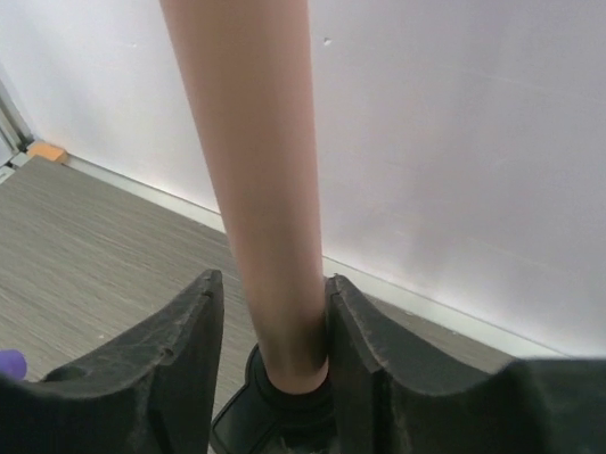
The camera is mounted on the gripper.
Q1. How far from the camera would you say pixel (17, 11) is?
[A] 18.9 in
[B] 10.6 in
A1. A

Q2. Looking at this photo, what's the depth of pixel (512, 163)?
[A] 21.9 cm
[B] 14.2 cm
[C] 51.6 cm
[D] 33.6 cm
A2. D

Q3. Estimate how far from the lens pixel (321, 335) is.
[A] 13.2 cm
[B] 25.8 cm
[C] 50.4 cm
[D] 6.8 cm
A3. A

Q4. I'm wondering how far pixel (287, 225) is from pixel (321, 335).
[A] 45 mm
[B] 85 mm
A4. A

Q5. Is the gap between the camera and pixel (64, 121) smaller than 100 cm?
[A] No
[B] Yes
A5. B

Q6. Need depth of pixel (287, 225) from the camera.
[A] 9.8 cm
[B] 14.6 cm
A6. A

